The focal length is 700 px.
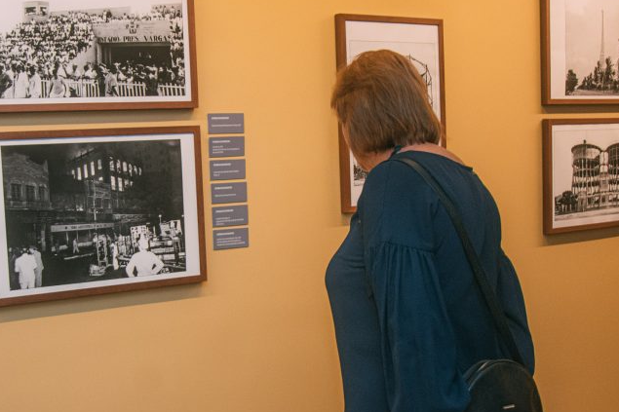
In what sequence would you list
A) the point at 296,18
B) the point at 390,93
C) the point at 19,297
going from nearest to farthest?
the point at 390,93 → the point at 19,297 → the point at 296,18

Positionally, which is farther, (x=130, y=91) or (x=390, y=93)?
(x=130, y=91)

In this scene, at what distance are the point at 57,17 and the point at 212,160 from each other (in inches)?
26.1

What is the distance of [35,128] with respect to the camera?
6.69 ft

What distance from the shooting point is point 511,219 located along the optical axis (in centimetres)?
302

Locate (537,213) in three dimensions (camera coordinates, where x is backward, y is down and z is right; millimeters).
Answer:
(-3094, 33, 981)

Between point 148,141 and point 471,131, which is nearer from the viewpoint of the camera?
point 148,141

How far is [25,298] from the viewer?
6.64 feet

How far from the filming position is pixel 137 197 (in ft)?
7.13

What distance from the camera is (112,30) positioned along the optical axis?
6.94ft

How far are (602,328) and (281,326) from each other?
1.68 m

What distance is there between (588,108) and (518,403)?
6.63ft

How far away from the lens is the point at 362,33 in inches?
101

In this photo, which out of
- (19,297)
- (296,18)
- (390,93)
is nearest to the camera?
(390,93)

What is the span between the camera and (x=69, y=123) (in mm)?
2090

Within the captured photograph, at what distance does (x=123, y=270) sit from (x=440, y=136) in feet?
3.56

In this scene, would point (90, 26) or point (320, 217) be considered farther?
point (320, 217)

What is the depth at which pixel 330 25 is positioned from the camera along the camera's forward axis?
2.55 meters

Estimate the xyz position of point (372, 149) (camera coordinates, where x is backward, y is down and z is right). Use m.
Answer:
(-1.65, -0.13, 0.15)

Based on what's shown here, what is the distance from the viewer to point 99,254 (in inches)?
83.6

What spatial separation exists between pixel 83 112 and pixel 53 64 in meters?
0.17

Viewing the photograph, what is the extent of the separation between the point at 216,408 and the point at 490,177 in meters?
1.47

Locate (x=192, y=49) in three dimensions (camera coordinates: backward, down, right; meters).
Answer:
(-2.23, -0.51, -0.38)
